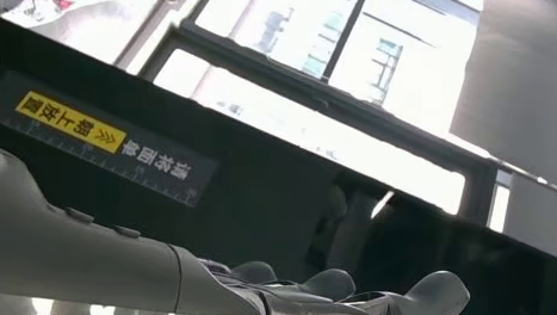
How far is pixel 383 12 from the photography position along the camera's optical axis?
3.468m

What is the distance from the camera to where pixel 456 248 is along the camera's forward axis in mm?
464

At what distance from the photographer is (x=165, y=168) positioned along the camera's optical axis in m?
0.444

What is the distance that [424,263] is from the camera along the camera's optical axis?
453 mm

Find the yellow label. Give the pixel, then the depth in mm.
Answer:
(70, 123), 445 mm

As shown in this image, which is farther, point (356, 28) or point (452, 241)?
point (356, 28)

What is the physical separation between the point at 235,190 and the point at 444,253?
19.8 centimetres

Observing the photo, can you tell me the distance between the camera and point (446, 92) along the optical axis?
332.2 centimetres

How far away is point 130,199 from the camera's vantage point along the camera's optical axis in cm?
43.0

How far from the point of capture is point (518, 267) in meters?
0.467

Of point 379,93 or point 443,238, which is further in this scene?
point 379,93

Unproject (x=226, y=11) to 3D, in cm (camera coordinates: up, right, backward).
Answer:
(91.0, -31.8, -324.5)

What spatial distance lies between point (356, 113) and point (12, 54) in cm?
266.5

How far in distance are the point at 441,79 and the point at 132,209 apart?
126.64 inches

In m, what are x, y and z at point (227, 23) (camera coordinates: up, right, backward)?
(0.827, -0.307, -3.211)

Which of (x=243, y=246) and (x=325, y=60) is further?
(x=325, y=60)

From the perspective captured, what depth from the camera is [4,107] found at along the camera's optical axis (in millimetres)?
442

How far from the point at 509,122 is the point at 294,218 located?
322.0 centimetres
